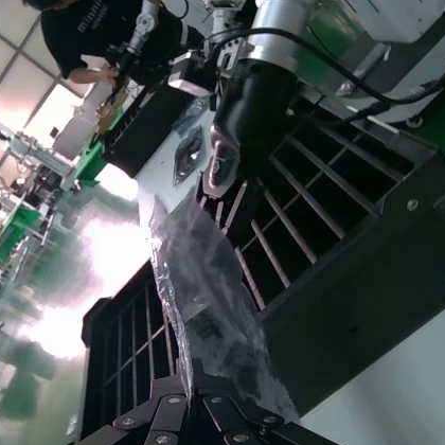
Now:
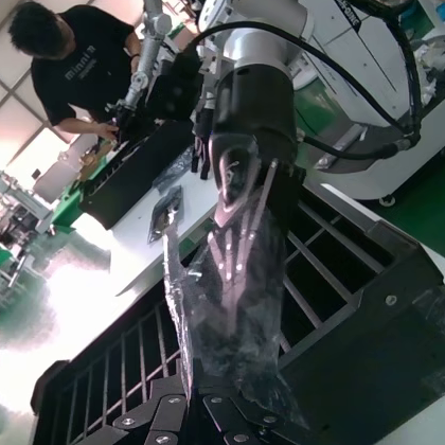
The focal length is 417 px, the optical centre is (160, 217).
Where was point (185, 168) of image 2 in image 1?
[204, 108]
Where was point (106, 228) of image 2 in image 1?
[130, 176]
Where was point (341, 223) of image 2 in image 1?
[363, 139]
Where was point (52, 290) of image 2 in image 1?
[84, 245]
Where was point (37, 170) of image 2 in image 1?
[55, 128]
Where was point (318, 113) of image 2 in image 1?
[338, 38]
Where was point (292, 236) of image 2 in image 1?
[316, 159]
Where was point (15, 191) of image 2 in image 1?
[36, 151]
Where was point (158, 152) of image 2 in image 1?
[175, 94]
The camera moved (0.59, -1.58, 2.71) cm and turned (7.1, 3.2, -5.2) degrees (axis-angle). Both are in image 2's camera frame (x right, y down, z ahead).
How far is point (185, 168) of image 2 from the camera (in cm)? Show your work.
Same point in image 1: (204, 108)
Lens distortion: small
Without the rotation = (204, 108) rotated by (-7.1, -3.2, 5.2) degrees = (187, 165)
Disparity in y = 165 − 168 = -3 px, too small to triangulate
Depth by eye ≈ 145.6 cm
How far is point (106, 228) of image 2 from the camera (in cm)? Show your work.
Same point in image 1: (130, 176)
Lens distortion: small
Without the rotation = (130, 176) rotated by (-7.1, -3.2, 5.2) degrees = (108, 224)
Disparity in y = 224 − 228 = -4 px, too small to triangulate
Depth by eye ≈ 166.1 cm
